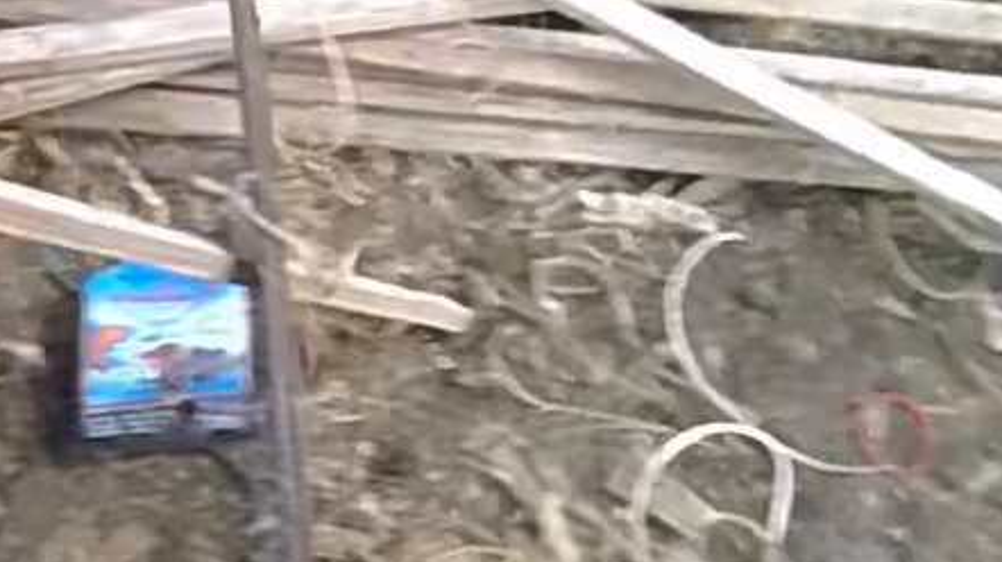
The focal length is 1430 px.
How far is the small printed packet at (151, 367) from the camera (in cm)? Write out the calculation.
Edge pixels: (65, 366), (258, 366)
Physical span ≈ 7.8 cm
Span in the image = 258 - 65 = 193 px
Distance = focal length · physical span / span in the image = 1430 · 7.8 / 193 = 57.8 cm
